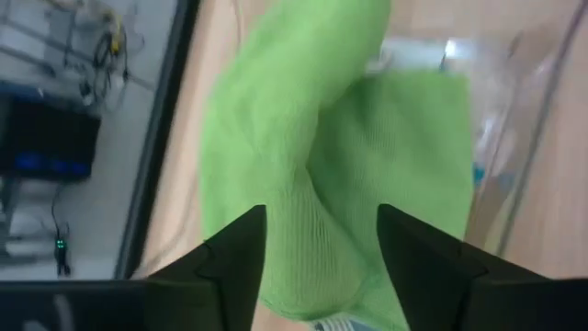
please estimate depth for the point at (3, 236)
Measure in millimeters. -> about 2132 millimeters
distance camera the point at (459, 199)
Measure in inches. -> about 6.4 inches
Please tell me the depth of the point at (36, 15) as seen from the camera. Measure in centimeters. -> about 255.0 centimeters
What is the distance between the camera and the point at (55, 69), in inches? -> about 97.6 inches
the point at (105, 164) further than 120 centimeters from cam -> yes
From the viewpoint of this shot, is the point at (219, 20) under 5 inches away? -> no
